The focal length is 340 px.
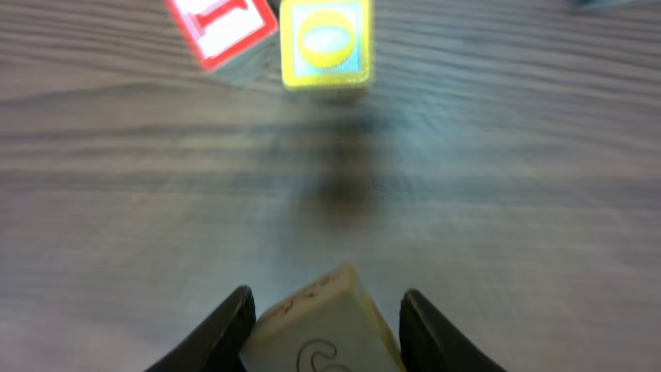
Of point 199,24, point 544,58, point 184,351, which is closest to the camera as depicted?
point 184,351

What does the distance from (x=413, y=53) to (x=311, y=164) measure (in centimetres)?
6.0

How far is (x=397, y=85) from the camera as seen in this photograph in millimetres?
134

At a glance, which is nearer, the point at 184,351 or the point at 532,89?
the point at 184,351

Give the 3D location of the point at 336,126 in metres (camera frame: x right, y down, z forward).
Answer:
(0.003, -0.024, 0.138)

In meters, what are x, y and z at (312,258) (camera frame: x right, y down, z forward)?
(-0.007, 0.032, 0.144)

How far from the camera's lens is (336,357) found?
0.237 ft

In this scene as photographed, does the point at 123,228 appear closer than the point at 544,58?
No

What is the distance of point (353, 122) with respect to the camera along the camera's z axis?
13.7cm

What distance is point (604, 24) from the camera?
0.125 metres

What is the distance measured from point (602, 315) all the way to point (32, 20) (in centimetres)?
27.2

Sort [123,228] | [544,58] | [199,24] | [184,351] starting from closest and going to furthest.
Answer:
[184,351]
[199,24]
[544,58]
[123,228]

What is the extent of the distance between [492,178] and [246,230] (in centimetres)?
10.5

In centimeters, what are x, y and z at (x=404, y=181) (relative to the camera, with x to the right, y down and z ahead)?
(3.1, -0.1, 13.8)

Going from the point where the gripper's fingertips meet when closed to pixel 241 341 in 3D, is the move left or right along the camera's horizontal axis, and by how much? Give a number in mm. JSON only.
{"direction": "left", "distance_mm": 20}

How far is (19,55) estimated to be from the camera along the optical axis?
0.146 metres

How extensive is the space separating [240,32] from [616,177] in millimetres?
151

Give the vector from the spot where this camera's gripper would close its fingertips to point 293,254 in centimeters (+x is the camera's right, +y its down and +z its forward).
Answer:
(-1.4, -0.5, 5.0)

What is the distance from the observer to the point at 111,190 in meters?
0.149

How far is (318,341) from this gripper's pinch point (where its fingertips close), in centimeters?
2.3

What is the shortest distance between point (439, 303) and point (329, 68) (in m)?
0.105

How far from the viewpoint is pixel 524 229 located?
13.5 centimetres

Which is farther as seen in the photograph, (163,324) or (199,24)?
(163,324)

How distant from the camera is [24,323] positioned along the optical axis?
160mm

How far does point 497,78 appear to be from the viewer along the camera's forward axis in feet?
0.428

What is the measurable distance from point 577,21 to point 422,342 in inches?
5.22

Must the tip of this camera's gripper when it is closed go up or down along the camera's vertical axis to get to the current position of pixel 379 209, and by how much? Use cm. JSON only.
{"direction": "up", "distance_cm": 2.5}
